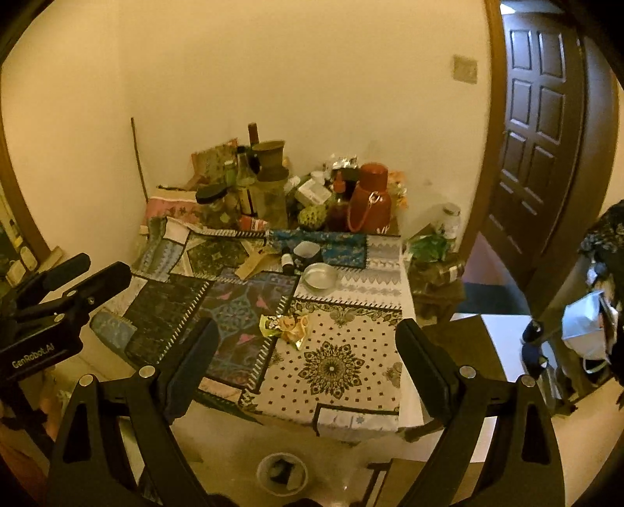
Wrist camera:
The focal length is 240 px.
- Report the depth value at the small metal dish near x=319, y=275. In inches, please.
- Roughly 19.8 in.
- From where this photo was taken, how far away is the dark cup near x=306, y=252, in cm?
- The dark cup near x=306, y=252 sits about 52.1 cm away.
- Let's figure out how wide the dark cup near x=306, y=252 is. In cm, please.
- Somewhere near 6.5 cm.
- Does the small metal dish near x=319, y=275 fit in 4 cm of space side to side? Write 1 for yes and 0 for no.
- 0
